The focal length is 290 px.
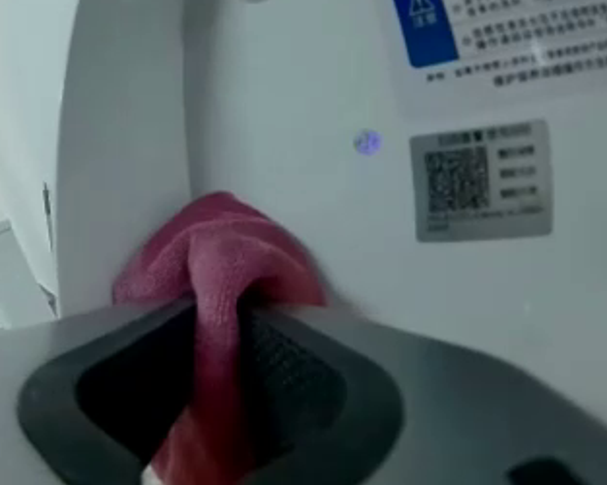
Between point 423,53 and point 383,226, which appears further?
point 383,226

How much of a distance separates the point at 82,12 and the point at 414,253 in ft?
0.581

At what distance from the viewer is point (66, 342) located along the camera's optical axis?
58mm

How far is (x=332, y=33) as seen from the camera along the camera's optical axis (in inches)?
3.88

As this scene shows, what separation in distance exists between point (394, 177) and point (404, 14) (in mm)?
60

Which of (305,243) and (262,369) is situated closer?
(262,369)

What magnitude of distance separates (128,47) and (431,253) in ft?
0.501

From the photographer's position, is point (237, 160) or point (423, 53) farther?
point (237, 160)

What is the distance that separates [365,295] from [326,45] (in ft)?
0.340

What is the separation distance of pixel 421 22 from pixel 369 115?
40 mm

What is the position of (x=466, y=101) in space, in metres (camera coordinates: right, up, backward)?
(0.059, 0.044, -0.093)

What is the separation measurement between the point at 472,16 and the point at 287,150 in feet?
0.286

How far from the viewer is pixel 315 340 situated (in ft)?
0.266

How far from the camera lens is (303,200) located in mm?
127

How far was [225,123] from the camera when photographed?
0.124 metres

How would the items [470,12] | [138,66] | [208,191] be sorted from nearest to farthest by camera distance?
1. [470,12]
2. [138,66]
3. [208,191]

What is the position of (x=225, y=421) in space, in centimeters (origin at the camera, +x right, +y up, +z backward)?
(-2.5, -6.8, -10.6)

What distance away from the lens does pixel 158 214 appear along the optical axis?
0.435 feet

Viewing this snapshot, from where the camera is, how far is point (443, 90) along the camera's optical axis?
9.5cm

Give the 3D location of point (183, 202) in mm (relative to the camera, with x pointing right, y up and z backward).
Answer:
(-60, 18, -140)

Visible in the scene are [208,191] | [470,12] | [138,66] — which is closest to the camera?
[470,12]

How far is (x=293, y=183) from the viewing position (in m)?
0.125

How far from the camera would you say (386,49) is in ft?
0.312
